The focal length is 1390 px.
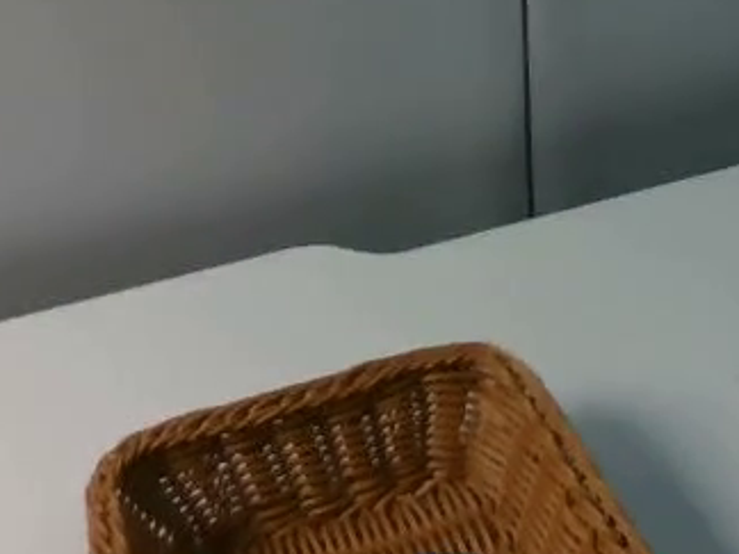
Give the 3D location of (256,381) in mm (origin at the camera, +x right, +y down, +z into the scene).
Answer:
(-58, 54, 723)

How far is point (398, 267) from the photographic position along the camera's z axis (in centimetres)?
78.6

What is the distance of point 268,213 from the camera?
845mm

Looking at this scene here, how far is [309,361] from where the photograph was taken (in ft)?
2.401

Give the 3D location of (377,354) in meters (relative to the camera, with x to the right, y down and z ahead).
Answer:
(0.004, 0.041, 0.731)

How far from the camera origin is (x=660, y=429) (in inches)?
26.24

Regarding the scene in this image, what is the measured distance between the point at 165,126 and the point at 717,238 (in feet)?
1.037

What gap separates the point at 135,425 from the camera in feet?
2.327

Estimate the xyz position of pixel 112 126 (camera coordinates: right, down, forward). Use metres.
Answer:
(-0.143, -0.084, 0.783)

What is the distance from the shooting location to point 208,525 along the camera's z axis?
0.623 meters

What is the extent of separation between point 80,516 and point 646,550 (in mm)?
276

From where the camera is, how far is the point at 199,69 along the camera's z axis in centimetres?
77.4

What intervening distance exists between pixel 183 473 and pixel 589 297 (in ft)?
0.829

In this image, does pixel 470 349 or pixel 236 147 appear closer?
pixel 470 349

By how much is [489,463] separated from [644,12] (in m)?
0.331

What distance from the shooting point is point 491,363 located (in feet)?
2.034

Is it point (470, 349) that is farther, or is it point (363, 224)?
point (363, 224)

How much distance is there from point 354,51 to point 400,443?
10.17 inches

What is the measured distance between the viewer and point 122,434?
70.4 centimetres

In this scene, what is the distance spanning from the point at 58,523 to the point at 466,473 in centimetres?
19.3

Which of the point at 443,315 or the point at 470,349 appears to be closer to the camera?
the point at 470,349
